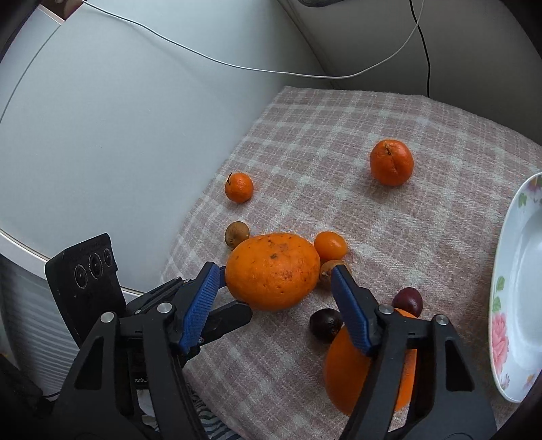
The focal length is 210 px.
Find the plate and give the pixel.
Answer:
(508, 305)

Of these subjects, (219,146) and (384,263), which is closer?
(384,263)

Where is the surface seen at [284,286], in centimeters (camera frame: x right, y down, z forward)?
(0.8, 4.7, 13.0)

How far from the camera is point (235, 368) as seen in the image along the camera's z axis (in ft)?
0.548

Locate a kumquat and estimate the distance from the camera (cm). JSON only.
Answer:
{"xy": [330, 244], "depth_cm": 16.3}

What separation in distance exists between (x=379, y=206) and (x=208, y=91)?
0.289m

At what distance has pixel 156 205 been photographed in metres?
0.294

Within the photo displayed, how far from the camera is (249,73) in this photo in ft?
0.988

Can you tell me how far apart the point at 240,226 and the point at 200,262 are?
0.300 ft

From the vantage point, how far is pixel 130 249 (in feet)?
0.936

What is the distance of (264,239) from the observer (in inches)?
6.02

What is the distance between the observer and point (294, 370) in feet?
0.463

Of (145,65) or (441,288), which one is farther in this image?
(145,65)

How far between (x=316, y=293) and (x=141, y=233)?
282 mm

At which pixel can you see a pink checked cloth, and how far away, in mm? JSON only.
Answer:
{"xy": [390, 237], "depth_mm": 152}

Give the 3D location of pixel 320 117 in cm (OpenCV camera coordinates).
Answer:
(6.4, -13.0, 25.6)

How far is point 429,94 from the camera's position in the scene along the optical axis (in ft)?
0.796

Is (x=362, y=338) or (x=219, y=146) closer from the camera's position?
(x=362, y=338)

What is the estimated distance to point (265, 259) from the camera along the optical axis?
0.137m

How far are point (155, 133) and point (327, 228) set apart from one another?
0.263m
